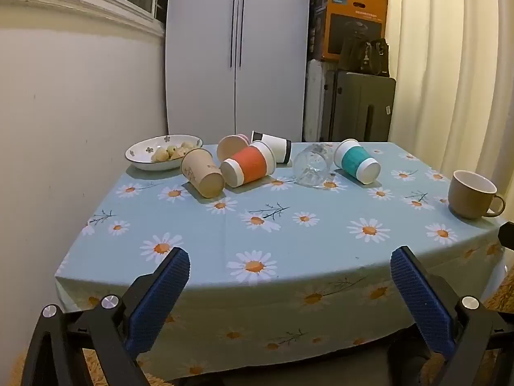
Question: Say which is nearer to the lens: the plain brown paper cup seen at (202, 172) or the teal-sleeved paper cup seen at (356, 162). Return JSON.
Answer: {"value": "plain brown paper cup"}

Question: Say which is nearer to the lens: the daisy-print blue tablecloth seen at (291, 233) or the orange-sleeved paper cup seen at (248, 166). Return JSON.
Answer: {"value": "daisy-print blue tablecloth"}

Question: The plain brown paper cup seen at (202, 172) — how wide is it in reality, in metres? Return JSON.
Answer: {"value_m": 0.056}

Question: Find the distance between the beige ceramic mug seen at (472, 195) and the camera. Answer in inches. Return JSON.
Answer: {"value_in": 14.7}

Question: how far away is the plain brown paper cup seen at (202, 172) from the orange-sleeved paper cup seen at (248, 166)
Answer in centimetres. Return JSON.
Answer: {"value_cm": 8.9}

